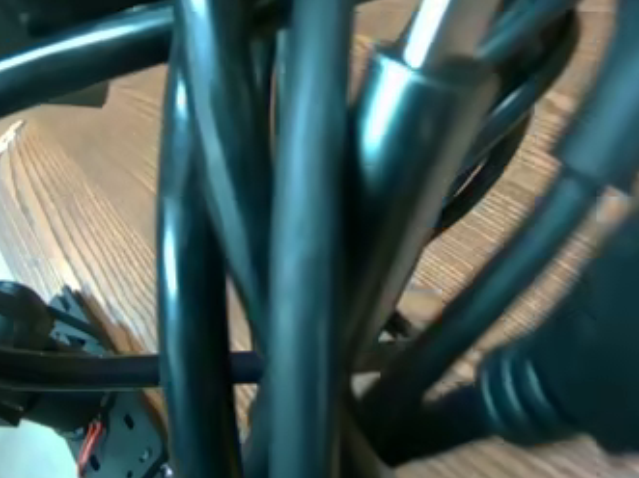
the metal plug near x=443, y=4 distance to camera (mm): 60
pixel x=305, y=155 depth (from camera) (mm): 61
sensor-to-pixel x=236, y=79 distance (mm): 64
pixel x=87, y=54 observed depth (mm): 69
measured depth of pixel x=408, y=226 (mm): 67
distance pixel x=68, y=222 to the metal plug near x=443, y=4 (mm): 709
pixel x=60, y=143 distance from viewpoint (mm): 807
